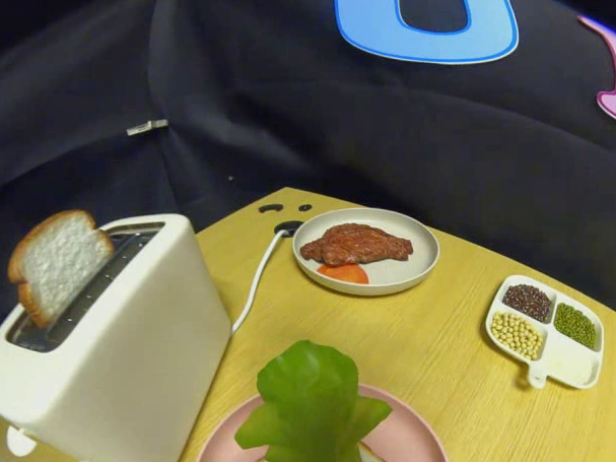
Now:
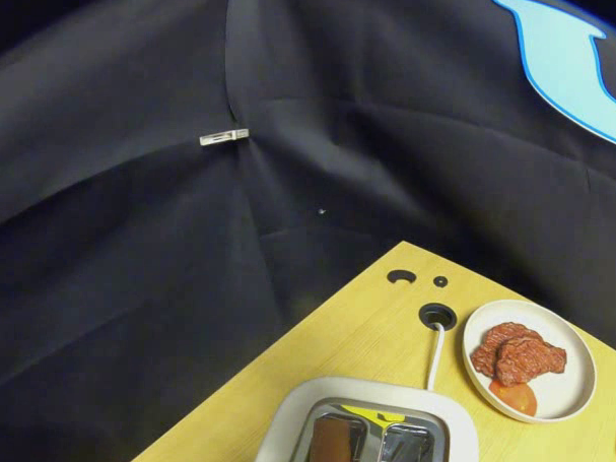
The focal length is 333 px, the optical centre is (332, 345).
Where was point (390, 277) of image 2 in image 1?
[260, 210]
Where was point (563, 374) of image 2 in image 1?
[408, 261]
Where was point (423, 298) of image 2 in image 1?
[284, 219]
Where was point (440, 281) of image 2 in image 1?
[305, 207]
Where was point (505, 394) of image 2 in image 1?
[332, 272]
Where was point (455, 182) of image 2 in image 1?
[313, 130]
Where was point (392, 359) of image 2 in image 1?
[234, 262]
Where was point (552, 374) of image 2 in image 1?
[394, 260]
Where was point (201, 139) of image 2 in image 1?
[128, 130]
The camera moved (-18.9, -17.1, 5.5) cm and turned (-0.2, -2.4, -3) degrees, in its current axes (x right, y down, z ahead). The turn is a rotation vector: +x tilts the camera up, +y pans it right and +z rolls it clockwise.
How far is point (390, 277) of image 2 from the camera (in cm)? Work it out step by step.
In image 1: (260, 210)
Lens distortion: too large to triangulate
Estimated depth ≈ 52.9 cm
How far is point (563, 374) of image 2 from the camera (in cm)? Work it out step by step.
In image 1: (408, 261)
Lens distortion: too large to triangulate
Estimated depth ≈ 37.9 cm
